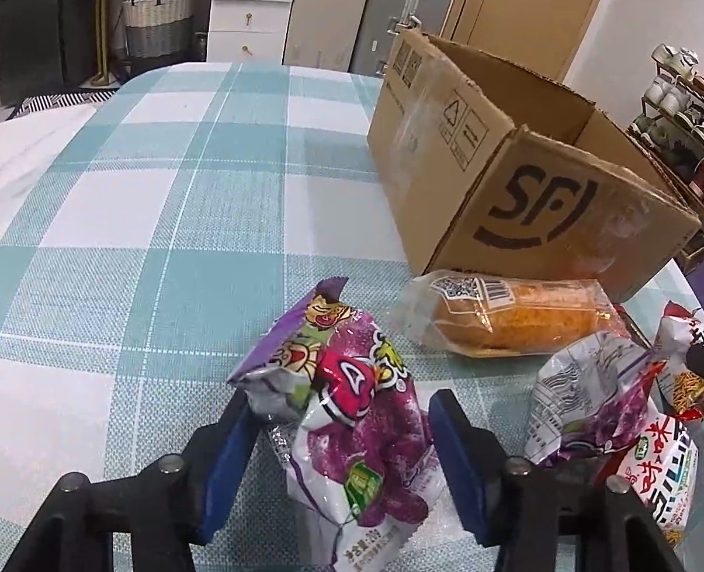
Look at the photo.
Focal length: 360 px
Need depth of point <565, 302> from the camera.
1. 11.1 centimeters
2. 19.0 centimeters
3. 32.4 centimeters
2. 19.0 centimeters
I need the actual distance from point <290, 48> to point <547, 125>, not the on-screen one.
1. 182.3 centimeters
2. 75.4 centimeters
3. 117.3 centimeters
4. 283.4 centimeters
1. 182.3 centimeters
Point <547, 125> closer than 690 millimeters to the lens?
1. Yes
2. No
1. Yes
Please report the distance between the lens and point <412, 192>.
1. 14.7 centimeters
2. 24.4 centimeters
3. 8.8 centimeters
2. 24.4 centimeters
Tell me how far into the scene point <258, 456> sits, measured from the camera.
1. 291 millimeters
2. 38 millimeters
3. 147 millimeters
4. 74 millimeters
3. 147 millimeters
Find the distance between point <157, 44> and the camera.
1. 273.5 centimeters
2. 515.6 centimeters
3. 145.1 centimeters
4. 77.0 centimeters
3. 145.1 centimeters
